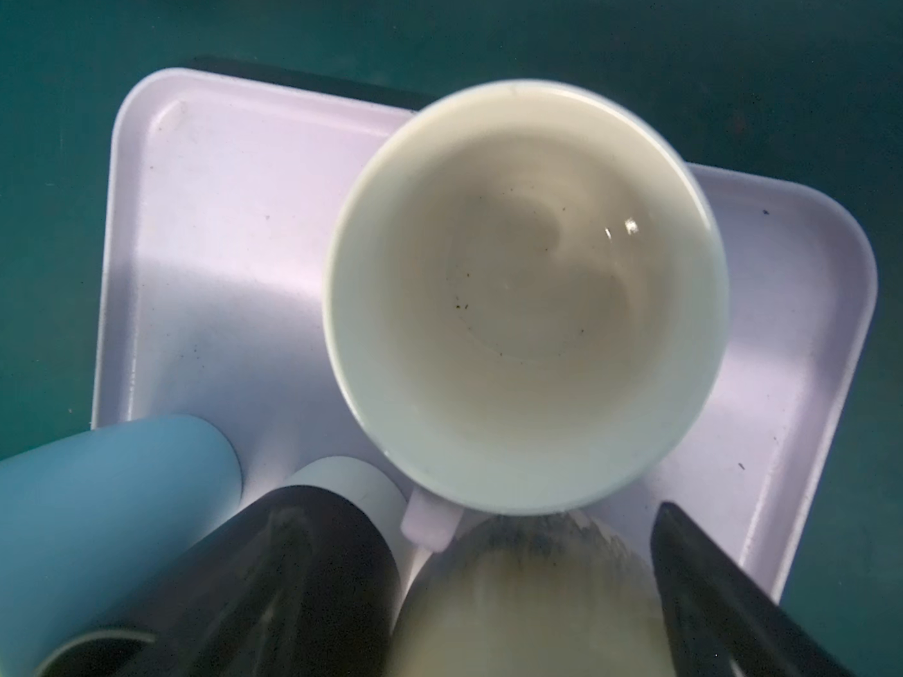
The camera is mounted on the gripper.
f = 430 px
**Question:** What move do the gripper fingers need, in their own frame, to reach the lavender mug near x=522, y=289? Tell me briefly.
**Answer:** 2.4 cm right, 0.8 cm up and 9.3 cm forward from the fingertips.

